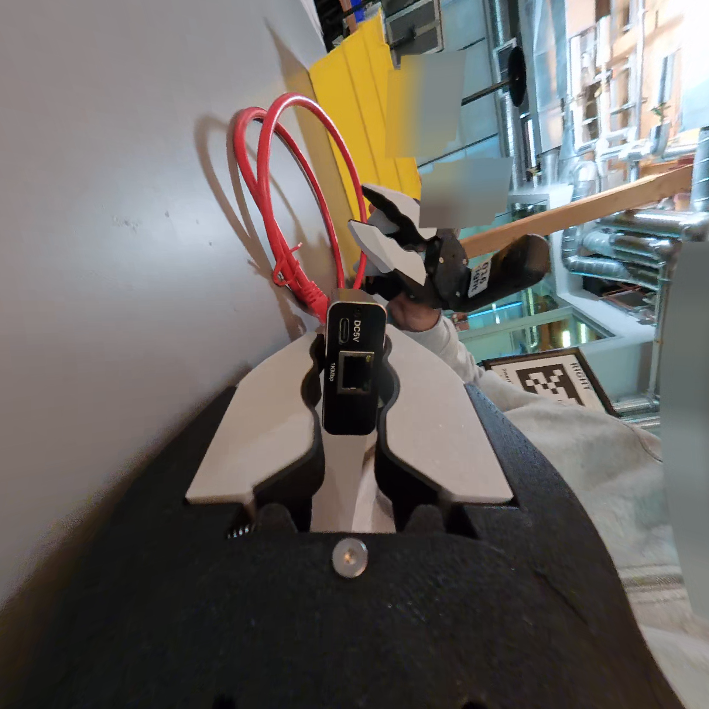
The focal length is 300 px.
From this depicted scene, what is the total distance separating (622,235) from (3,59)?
3757 mm

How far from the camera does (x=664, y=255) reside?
2184 millimetres

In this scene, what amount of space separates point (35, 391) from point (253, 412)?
4.5cm

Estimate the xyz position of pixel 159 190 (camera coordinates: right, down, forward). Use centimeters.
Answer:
(-7.1, -6.0, 10.8)

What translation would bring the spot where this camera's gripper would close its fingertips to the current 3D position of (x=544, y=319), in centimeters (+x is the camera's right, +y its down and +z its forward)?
(246.2, -44.8, 371.6)

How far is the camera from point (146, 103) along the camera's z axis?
0.112 meters

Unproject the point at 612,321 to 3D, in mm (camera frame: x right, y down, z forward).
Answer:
(2725, -350, 3147)

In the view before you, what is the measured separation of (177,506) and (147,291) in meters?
0.067

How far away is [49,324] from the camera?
0.225 feet

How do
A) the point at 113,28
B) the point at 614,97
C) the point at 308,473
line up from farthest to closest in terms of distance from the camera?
the point at 614,97, the point at 113,28, the point at 308,473

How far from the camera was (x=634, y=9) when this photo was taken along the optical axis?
285.2 cm

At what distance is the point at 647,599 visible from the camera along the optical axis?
244mm

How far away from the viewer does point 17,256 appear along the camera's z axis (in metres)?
0.066

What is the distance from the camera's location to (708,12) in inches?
65.95

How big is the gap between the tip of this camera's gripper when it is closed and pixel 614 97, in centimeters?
543.7

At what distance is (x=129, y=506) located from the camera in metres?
0.061

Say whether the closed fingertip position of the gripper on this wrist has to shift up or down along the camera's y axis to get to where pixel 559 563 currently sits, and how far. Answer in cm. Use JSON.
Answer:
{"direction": "down", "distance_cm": 4.6}

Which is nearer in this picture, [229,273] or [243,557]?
[243,557]

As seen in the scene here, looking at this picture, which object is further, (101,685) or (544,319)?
(544,319)

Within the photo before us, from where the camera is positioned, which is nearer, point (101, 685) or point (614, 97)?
point (101, 685)

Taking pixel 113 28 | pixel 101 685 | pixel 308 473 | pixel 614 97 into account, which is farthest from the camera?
pixel 614 97

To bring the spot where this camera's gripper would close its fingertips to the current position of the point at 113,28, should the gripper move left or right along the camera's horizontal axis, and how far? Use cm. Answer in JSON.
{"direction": "left", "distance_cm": 8.4}

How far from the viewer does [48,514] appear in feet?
0.200

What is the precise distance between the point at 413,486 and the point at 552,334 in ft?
17.345

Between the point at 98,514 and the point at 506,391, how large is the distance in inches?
20.07

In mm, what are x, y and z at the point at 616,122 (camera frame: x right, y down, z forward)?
(3130, -2772, 3559)

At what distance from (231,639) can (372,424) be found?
8.2 centimetres
